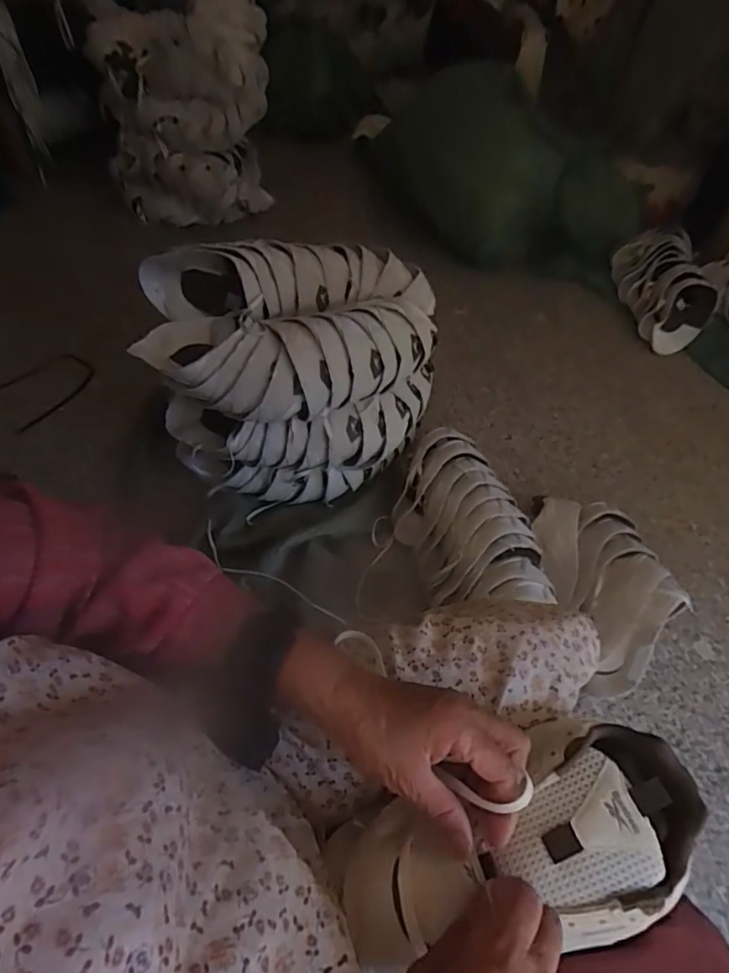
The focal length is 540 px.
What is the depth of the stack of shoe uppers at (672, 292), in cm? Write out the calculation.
Opposite edges: (634, 239), (694, 340)
Actual size ~ 31.9 cm
Apparent size = sqrt((694 - 634)**2 + (340 - 239)**2) = 117 px
Distance = focal length * actual size / apparent size = 540 * 31.9 / 117 = 147.2 cm
